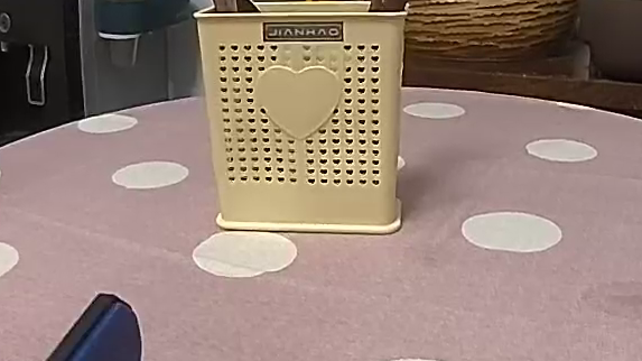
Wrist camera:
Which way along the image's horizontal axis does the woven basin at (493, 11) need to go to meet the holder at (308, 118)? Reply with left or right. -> Left
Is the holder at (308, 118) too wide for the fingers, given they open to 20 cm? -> No
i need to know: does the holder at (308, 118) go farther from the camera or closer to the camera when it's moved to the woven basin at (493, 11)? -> Farther
